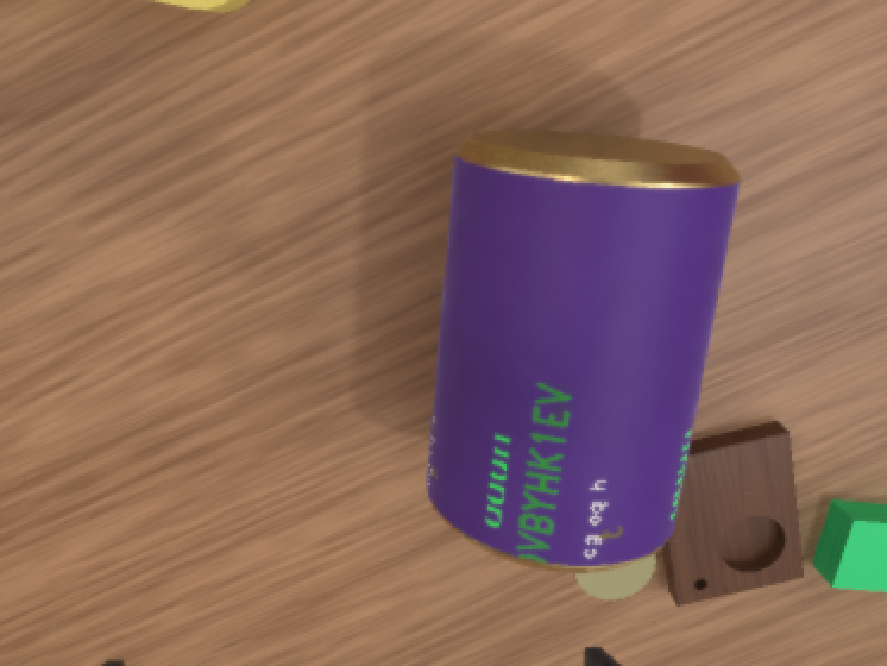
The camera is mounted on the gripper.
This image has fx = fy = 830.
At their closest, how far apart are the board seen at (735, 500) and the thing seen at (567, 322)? approximately 15 millimeters
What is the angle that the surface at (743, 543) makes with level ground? approximately 0 degrees
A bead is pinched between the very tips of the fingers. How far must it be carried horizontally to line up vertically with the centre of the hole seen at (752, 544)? approximately 153 millimeters
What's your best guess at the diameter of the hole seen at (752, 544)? approximately 23 millimeters
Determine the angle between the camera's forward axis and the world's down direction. approximately 21 degrees
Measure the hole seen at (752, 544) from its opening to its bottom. approximately 6 millimeters
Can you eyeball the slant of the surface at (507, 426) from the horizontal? approximately 36 degrees
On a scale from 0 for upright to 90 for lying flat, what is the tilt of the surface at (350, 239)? approximately 90 degrees
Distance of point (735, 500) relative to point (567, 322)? approximately 135 millimeters
